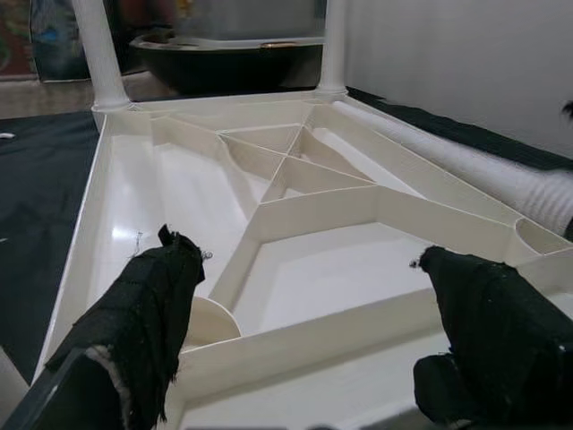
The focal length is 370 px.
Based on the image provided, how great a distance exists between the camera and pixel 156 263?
80 mm

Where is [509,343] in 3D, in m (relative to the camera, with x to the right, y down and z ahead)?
(0.042, 0.024, 0.068)

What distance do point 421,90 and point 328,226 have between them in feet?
1.563

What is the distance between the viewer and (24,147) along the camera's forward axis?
0.416 meters

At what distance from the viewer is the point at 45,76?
30.07 inches

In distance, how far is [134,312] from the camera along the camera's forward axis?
0.217ft

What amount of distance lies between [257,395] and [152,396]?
0.269 feet

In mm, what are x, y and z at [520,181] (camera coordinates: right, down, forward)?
(163, -23, 252)

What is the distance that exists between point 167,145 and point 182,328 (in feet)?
1.125

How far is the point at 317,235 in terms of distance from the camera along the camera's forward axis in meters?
0.249

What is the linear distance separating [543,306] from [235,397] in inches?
4.52

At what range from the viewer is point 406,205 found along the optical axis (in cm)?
24.9

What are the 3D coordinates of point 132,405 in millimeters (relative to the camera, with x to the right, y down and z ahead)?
(-28, 34, 65)

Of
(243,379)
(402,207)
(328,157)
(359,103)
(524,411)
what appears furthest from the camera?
(359,103)

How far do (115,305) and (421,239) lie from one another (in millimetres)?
217

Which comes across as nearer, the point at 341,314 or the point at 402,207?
the point at 341,314

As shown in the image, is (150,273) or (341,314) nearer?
(150,273)

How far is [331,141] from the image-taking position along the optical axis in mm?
400

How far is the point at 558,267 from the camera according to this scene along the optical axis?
0.183 meters

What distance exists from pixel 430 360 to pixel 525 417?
2.6cm

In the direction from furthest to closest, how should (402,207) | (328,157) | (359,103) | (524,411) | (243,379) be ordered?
(359,103)
(328,157)
(402,207)
(243,379)
(524,411)

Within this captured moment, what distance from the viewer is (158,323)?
0.074 meters
